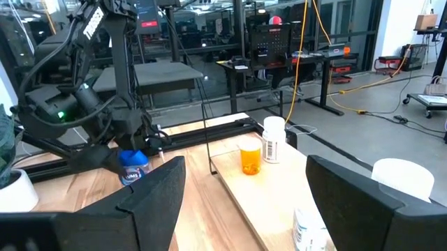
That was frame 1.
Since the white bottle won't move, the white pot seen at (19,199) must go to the right in the image to meet it.
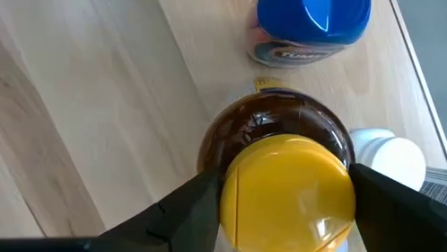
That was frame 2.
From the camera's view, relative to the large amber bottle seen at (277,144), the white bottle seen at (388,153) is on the right.
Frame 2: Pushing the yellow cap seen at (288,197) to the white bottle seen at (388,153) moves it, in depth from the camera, farther
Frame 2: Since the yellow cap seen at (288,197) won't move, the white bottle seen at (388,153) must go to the left in the image to meet it.
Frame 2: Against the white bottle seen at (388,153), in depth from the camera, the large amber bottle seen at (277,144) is closer.
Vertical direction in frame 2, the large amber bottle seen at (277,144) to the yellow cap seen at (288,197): down.
